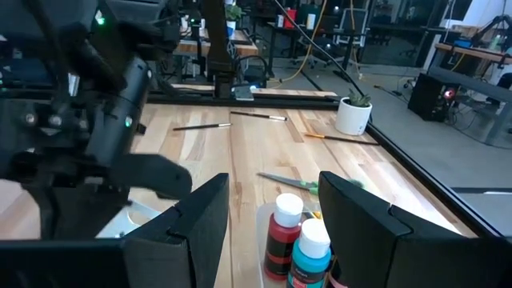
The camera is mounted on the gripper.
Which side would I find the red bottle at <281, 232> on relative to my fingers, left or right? right
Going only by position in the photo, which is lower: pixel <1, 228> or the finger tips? pixel <1, 228>
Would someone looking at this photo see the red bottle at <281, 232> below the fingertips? yes
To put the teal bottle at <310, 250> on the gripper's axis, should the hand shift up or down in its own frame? down
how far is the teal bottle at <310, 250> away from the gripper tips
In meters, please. 0.143
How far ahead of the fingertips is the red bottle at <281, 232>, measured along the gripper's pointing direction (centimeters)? 10.7
